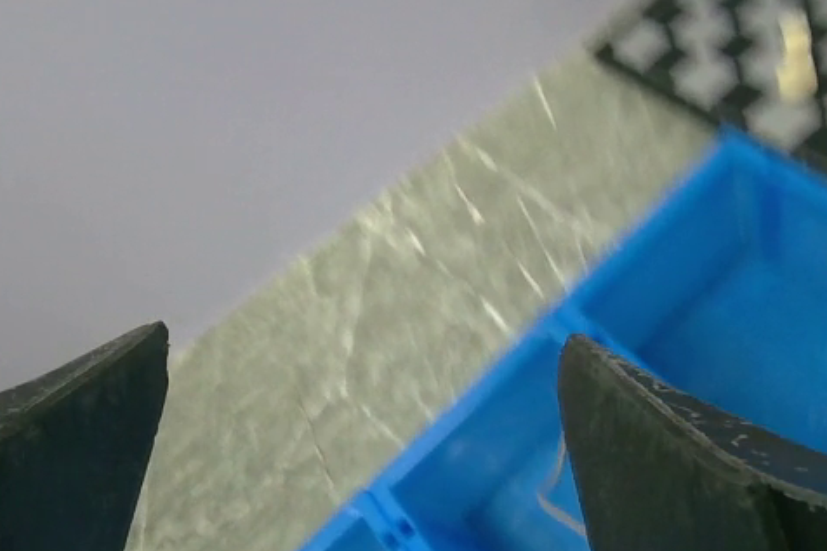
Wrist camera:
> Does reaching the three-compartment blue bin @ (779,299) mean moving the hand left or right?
right
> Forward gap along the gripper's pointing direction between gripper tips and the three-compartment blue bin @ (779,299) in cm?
19.1
